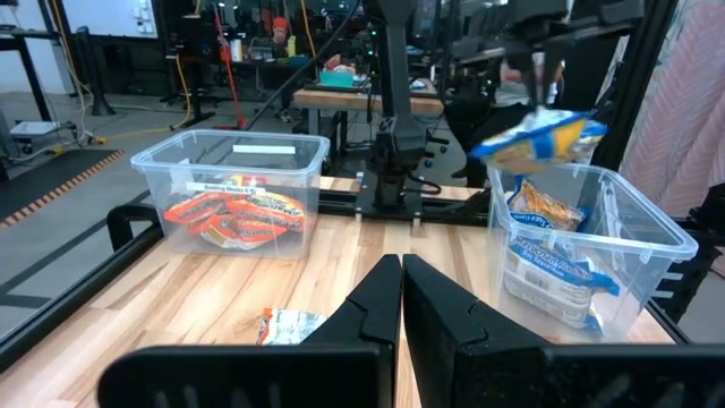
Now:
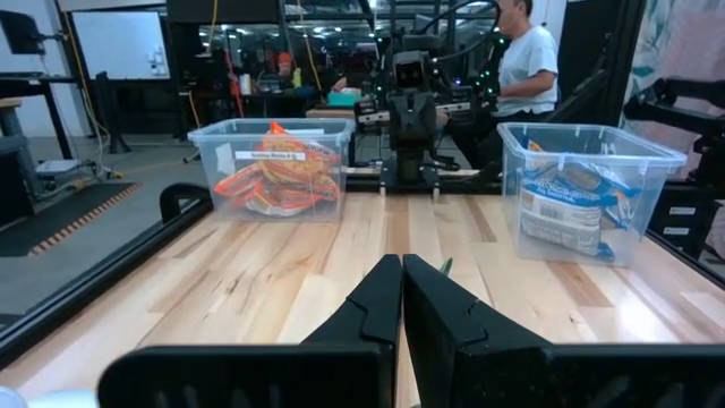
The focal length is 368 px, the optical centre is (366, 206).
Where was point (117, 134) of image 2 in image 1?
[100, 95]
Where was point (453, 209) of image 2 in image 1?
[433, 245]
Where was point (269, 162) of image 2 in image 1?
[225, 194]
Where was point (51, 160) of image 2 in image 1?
[28, 121]
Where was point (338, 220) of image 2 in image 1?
[303, 257]
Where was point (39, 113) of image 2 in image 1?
[13, 69]
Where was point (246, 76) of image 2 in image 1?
[237, 42]
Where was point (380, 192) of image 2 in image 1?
[355, 218]
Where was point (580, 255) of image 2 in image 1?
[564, 327]
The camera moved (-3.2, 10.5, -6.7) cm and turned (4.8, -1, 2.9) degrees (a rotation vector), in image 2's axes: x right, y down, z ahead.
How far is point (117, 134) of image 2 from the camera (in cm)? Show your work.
In image 1: (100, 95)
Lens distortion: small
Without the rotation = (100, 95) rotated by (-4.8, 1, -2.9) degrees = (110, 142)
Parallax in y = 142 - 134 = 8 px, too small to triangulate
Depth by eye ≈ 467.2 cm
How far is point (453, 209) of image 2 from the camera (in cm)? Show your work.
In image 1: (433, 245)
Lens distortion: small
Without the rotation = (433, 245) rotated by (-4.8, 1, -2.9) degrees = (443, 273)
Parallax in y = 273 - 209 = 64 px
Pixels from centre = 273 - 206 = 67 px
Depth = (focal length * move down - pixels from centre * move ahead) / parallax = (368 * 10.5 - 67 * (-6.7)) / 64 = (3864 - (-448.9)) / 64 = 4312.9 / 64 = 67.4 cm
